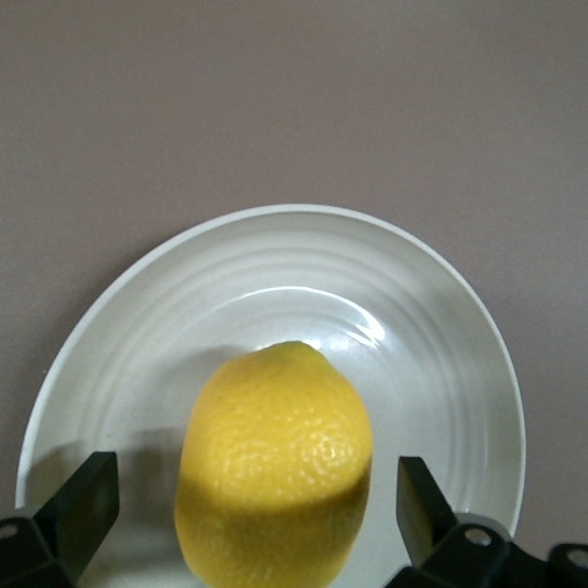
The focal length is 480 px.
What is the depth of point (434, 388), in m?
0.21
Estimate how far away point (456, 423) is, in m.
0.21
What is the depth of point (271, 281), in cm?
18.4
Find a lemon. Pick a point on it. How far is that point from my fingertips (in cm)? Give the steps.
Where the fingertips would meet: at (258, 478), depth: about 16.4 cm
Lemon: at (272, 493), depth: about 12.6 cm
Ahead = object depth - fingertip depth = 12.6 - 16.4 = -3.8 cm
Right of the fingertips: about 0.6 cm
Down from the fingertips: about -1.1 cm
Distance = sqrt(ahead^2 + right^2 + down^2) = sqrt((-3.8)^2 + 0.6^2 + (-1.1)^2) = 4.0 cm
